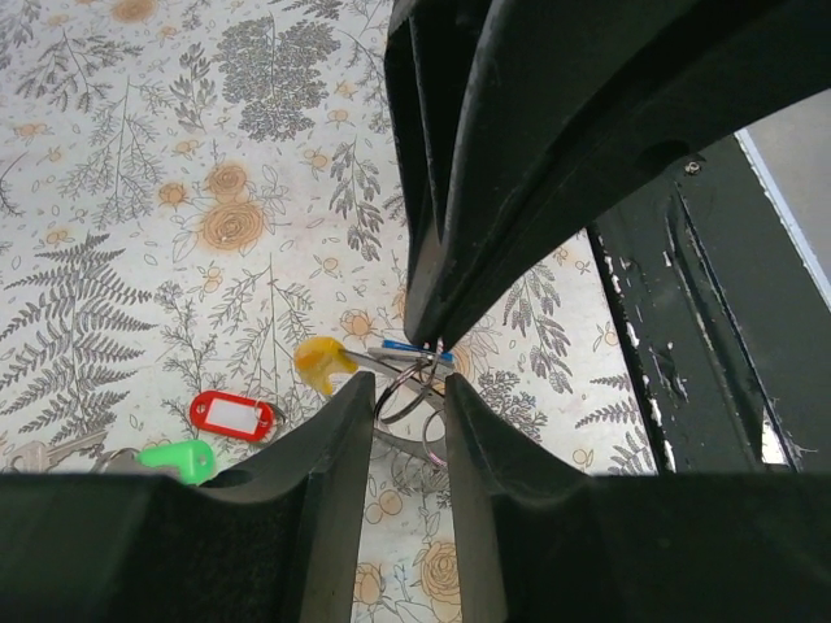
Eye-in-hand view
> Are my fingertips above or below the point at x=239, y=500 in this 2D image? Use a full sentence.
The fingertips appear above the point at x=239, y=500 in the 2D image.
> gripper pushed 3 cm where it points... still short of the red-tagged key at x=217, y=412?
Yes.
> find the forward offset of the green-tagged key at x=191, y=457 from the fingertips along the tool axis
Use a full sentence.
The gripper's remaining advance to be level with the green-tagged key at x=191, y=457 is 3 cm.
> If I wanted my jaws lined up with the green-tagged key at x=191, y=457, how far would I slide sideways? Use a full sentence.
To line the gripper up with the green-tagged key at x=191, y=457, it needs to move 11 cm to the left.
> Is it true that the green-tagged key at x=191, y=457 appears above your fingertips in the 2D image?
No.
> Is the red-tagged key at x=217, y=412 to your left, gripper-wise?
Yes.
